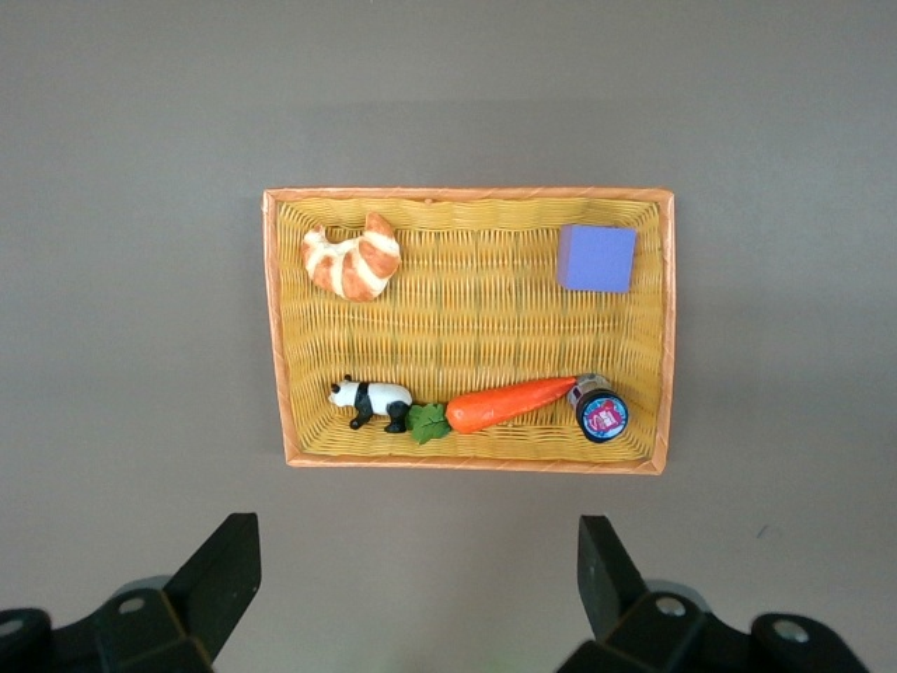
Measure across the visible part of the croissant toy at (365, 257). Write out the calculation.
Physical size ≈ 9.5 cm
Endpoints: (308, 272), (398, 249)
Size in the image = sqrt((398 - 308)^2 + (272 - 249)^2) = 93 px
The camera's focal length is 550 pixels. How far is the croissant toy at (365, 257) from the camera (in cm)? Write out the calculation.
Depth = focal length * physical size / size in the image = 550 * 9.5 / 93 = 56.2 cm
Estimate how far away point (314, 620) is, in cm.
66.9
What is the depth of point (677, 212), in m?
0.57
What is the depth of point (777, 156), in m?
0.55
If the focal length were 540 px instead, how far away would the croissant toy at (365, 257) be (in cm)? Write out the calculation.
Depth = focal length * physical size / size in the image = 540 * 9.5 / 93 = 55.2 cm
